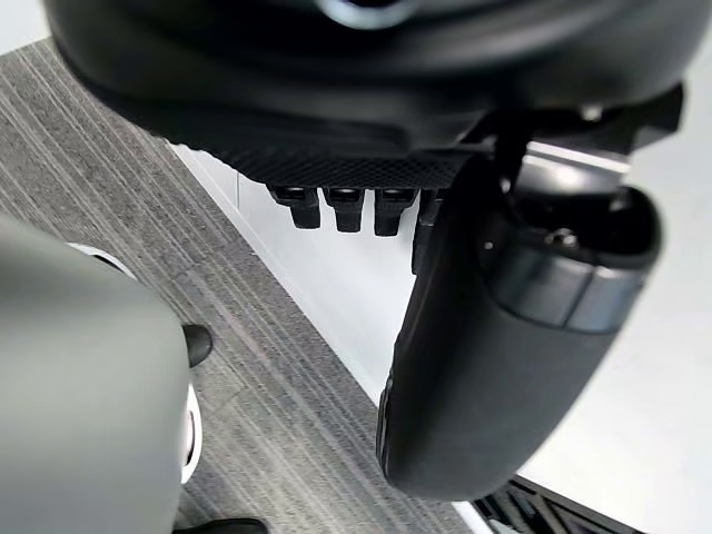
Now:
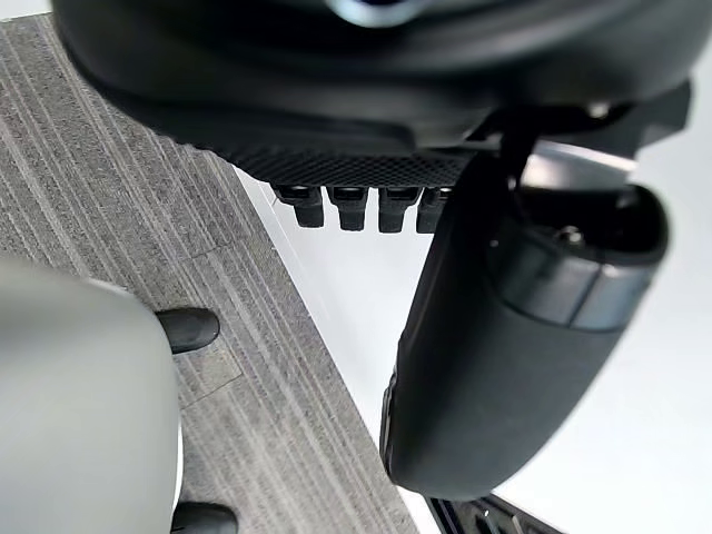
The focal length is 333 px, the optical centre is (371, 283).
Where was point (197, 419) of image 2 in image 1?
[208, 439]
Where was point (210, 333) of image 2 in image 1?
[202, 348]
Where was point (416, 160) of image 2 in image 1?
on the gripper
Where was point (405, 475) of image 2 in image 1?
on the gripper
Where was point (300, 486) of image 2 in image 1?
[326, 487]
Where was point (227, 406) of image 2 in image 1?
[236, 420]
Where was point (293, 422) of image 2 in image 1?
[306, 424]
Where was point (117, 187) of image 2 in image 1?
[82, 222]
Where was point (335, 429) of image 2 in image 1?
[352, 425]
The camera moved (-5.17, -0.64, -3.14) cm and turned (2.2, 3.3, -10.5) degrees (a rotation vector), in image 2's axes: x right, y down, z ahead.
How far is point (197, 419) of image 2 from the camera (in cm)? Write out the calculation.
Same point in image 1: (208, 439)
Lens distortion: small
Corrected for the turn = (208, 439) rotated by (-2.2, -3.3, 10.5) degrees = (152, 424)
Shift in x = 152 - 197 = -45 px
Pixels from centre = 152 - 371 = -219 px
Depth = (focal length × move right - pixels from centre × move ahead) / shift = (333 × (-5.17) - (-219) × (-3.14)) / (-45) = (-1721.61 - 687.66) / (-45) = -2409.27 / (-45) = 53.5 cm
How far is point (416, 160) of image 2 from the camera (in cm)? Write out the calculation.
Same point in image 1: it moves with the camera, so can't triangulate
Depth by eye ≈ 7.0 cm
